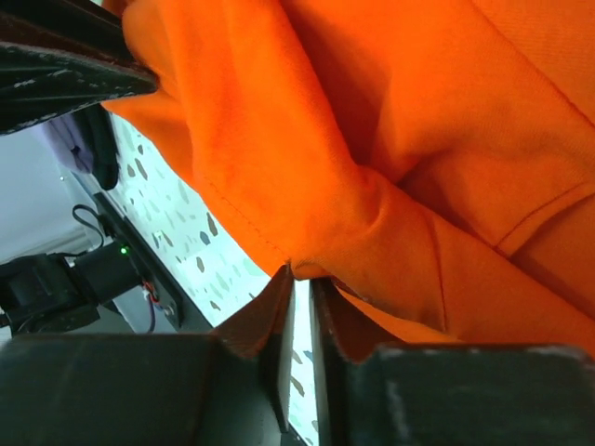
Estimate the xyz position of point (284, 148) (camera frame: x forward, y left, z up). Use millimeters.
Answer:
(115, 6, 25)

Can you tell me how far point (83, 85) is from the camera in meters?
0.16

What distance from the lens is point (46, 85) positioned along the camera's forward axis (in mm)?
152

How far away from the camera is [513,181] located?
3.50 inches

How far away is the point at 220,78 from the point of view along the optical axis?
0.13 m

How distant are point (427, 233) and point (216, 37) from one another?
0.09 m

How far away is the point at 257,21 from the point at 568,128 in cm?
8.2

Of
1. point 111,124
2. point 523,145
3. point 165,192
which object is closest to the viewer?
point 523,145

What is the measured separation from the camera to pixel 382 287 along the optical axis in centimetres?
10.1

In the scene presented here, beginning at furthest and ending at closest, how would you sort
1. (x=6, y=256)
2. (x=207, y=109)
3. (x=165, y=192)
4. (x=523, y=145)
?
(x=6, y=256), (x=165, y=192), (x=207, y=109), (x=523, y=145)

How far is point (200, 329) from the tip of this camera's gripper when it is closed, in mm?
297

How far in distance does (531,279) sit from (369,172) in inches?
2.00

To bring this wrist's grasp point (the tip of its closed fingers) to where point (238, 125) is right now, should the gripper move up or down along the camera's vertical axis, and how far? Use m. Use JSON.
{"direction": "up", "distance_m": 0.055}

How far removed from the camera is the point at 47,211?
2.180 feet

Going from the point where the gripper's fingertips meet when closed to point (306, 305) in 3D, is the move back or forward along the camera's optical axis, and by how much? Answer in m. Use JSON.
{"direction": "forward", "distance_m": 0.058}

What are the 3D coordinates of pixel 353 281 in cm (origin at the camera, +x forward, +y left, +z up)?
(10.4, -1.4, -1.5)

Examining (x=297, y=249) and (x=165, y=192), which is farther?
(x=165, y=192)

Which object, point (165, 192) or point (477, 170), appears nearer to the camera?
point (477, 170)

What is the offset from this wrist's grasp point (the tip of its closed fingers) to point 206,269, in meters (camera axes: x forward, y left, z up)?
(0.161, 0.082, -0.017)

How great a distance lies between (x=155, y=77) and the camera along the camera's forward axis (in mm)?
168

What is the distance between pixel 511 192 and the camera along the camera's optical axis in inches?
3.56

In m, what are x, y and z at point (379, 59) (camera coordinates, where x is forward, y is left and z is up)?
(0.100, -0.021, 0.047)

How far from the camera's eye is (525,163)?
8.5cm

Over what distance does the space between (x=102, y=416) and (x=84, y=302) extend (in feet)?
1.40

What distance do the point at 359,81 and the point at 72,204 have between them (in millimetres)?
745

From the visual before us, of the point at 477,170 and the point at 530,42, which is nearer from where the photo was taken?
the point at 530,42

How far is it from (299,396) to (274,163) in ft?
0.71
